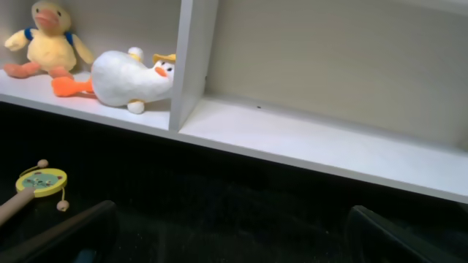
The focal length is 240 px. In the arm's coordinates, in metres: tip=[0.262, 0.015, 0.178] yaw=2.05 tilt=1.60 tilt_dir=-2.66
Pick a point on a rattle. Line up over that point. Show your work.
Rattle: at (36, 183)
Where the gripper would land: below the image
Error right in the image ≈ -0.212 m
Error up in the image ≈ 0.144 m
Image right, in the arm's axes = (cos(yaw), sin(yaw)) = (cos(2.05), sin(2.05)) = (-0.461, 0.887)
Image up, in the arm's axes = (-sin(yaw), cos(yaw)) = (-0.887, -0.461)
Move = error right × image right + error up × image up = -0.212 × (-0.461, 0.887) + 0.144 × (-0.887, -0.461) = (-0.030, -0.254) m
New position = tip + move = (0.262, 0.015) + (-0.030, -0.254) = (0.232, -0.239) m
Distance to move = √((-0.030)² + (-0.254)²) = 0.256 m
Lined up already (within 0.02 m)? 0.256 ≥ 0.02, so no
